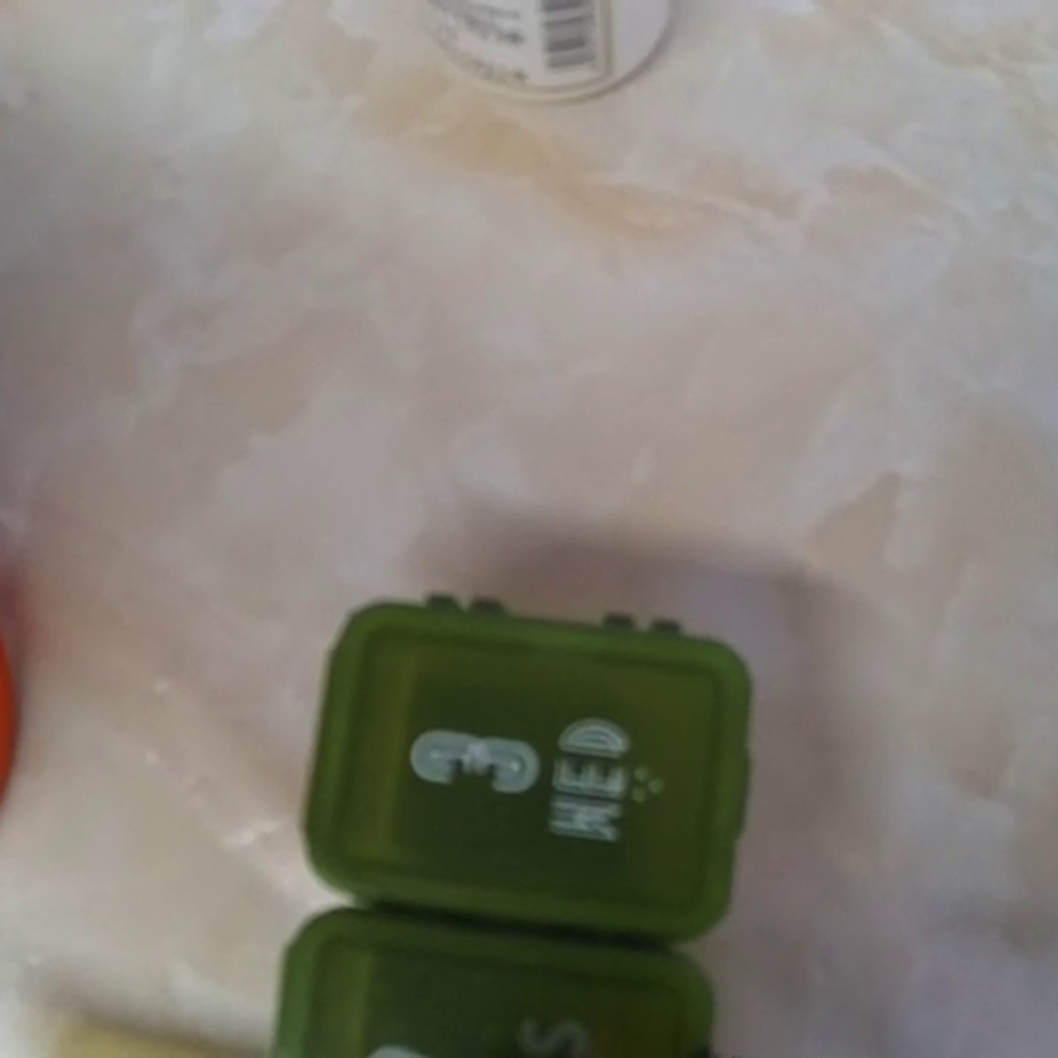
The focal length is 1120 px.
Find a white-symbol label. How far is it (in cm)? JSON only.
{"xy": [441, 754], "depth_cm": 10.3}
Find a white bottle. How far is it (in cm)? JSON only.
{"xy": [534, 49], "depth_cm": 13.6}
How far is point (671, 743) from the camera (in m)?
0.103
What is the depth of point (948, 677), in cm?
12.8
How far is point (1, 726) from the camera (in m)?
0.127
